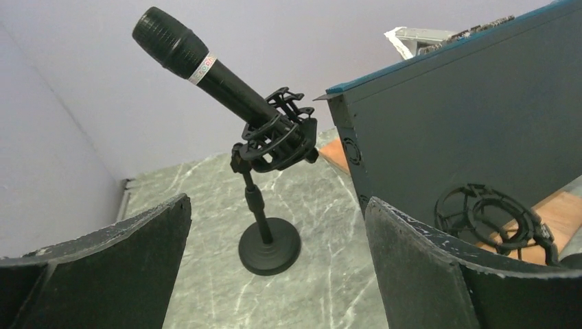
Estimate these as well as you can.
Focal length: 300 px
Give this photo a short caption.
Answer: Microphone on a desktop stand
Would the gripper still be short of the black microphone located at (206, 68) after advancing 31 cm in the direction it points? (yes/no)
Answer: no
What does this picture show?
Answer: A black microphone sits in a holder on a round-based stand on a marbled surface, beside a large dark grey box-like object, with two dark gripper fingers in front.
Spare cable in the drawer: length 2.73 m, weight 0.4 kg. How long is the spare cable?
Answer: The spare cable is 2.73 m long.
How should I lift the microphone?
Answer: Grip it gently around the handle and ease it out of its holder without tipping the stand.
